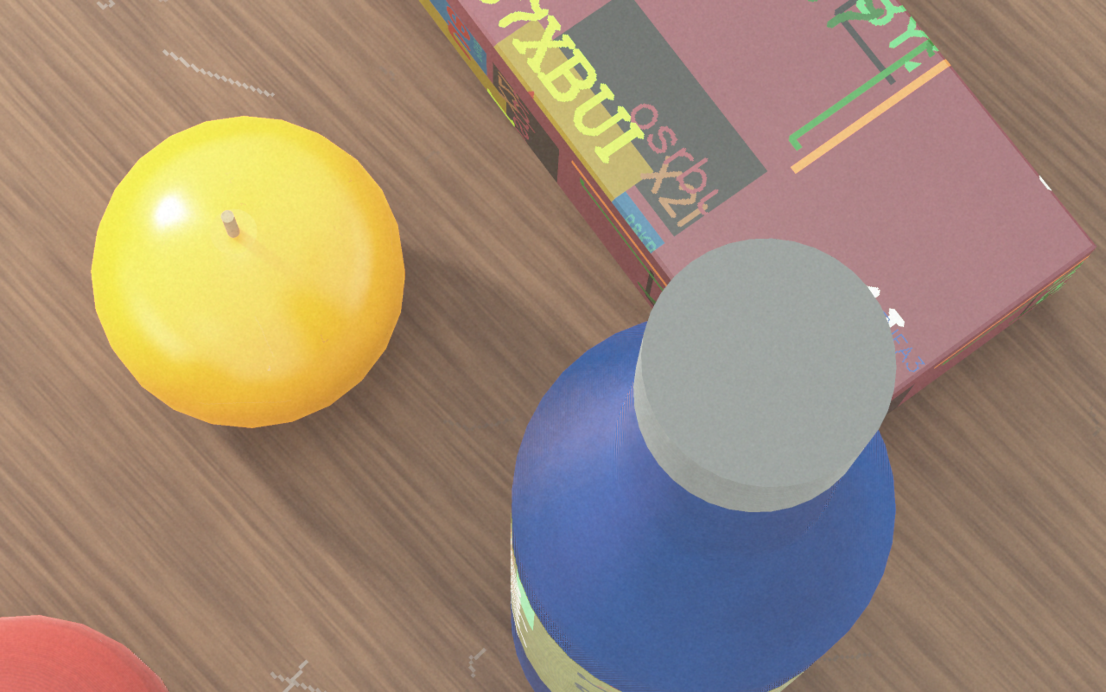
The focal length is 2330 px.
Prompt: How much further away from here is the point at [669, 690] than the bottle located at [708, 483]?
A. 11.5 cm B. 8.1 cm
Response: B

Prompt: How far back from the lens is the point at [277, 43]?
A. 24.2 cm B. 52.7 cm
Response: B

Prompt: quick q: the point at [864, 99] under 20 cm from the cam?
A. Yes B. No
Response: B

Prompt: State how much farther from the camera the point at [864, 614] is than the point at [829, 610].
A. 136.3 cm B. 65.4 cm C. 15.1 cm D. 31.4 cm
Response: C

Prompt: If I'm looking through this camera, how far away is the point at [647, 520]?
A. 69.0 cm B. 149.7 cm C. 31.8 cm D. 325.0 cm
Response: C

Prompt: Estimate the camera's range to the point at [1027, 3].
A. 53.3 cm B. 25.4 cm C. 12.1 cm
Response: A

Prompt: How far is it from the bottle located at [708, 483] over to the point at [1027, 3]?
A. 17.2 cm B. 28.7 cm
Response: B

